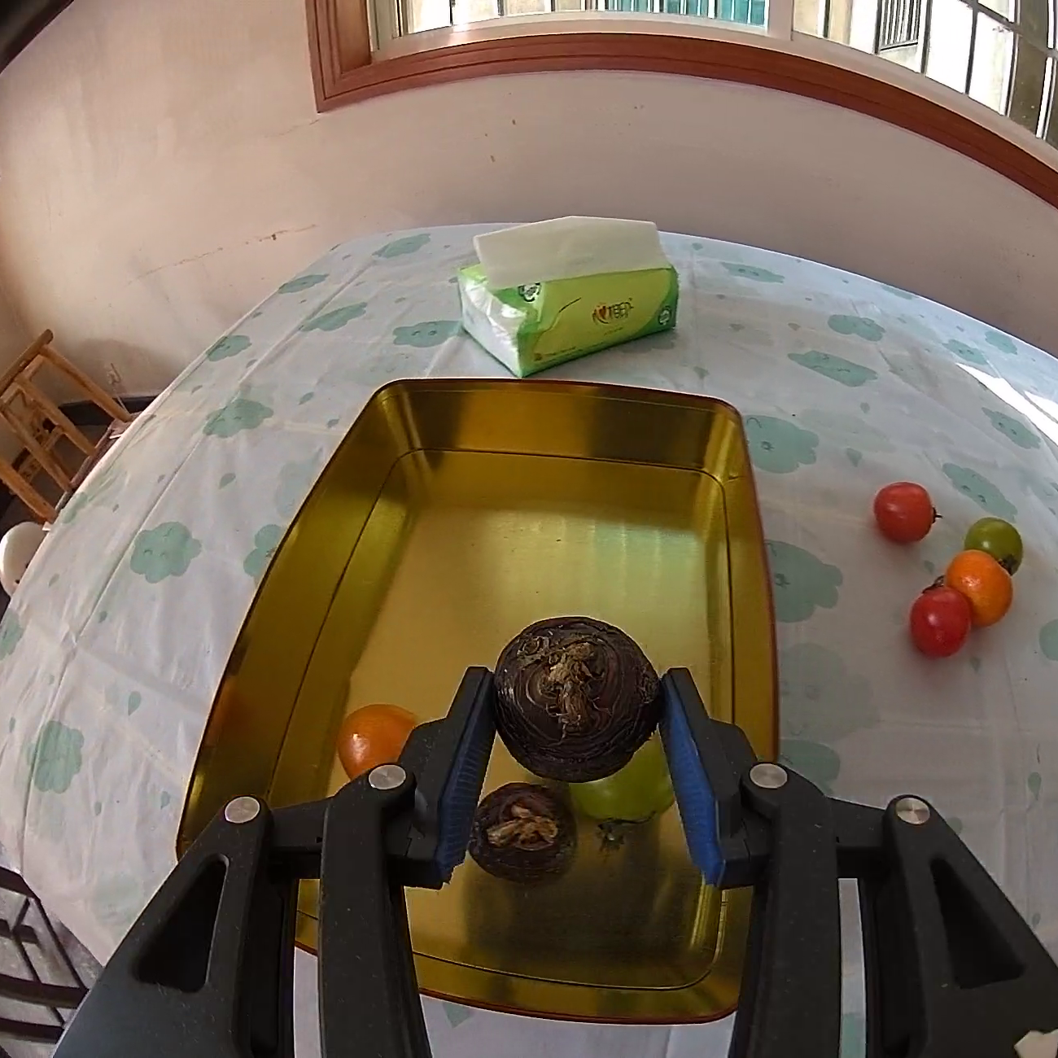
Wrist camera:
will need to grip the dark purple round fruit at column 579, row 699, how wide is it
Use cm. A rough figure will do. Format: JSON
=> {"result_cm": 4}
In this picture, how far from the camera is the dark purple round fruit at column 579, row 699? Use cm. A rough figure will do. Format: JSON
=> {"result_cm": 10}
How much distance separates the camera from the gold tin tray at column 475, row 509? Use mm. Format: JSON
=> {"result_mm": 240}
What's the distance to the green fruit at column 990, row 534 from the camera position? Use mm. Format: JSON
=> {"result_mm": 197}
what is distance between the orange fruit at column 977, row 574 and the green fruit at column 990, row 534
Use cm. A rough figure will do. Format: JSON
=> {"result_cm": 4}
